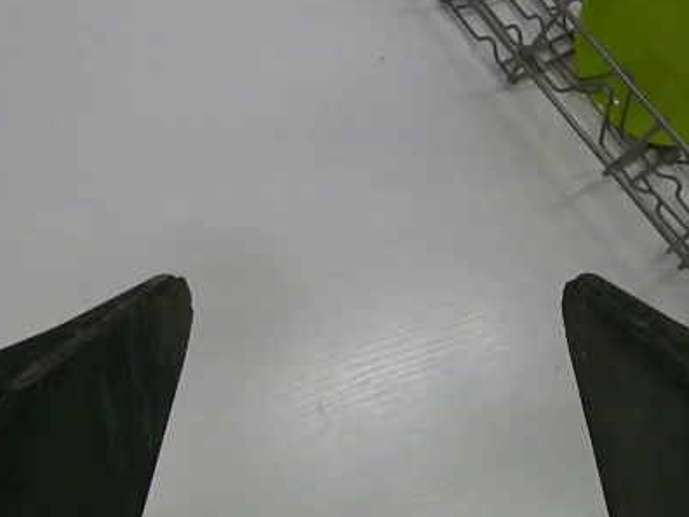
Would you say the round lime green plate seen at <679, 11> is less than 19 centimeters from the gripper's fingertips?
No.
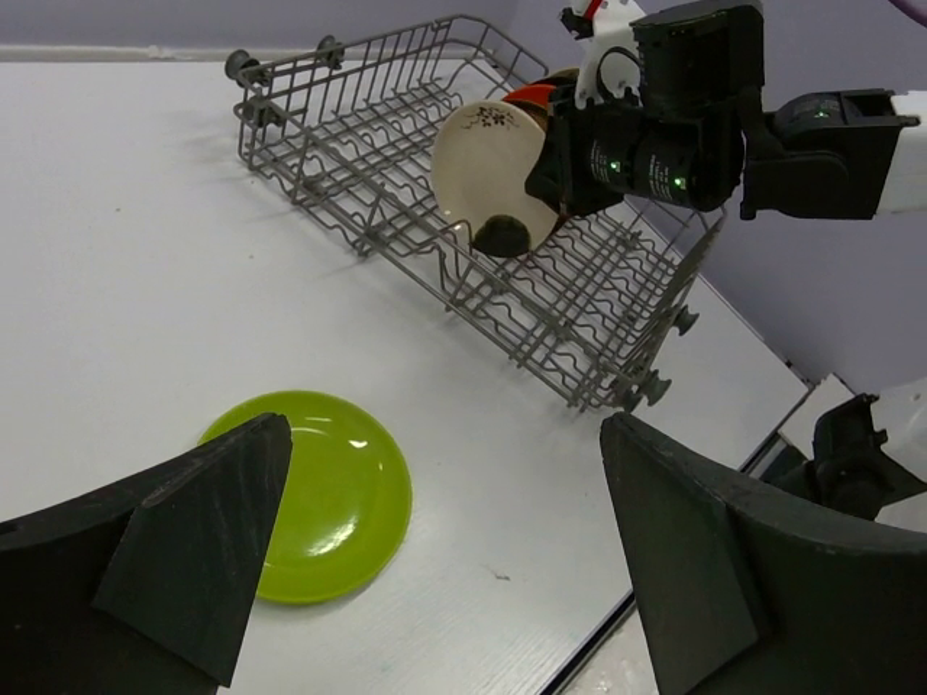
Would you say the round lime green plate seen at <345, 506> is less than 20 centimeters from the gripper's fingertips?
No.
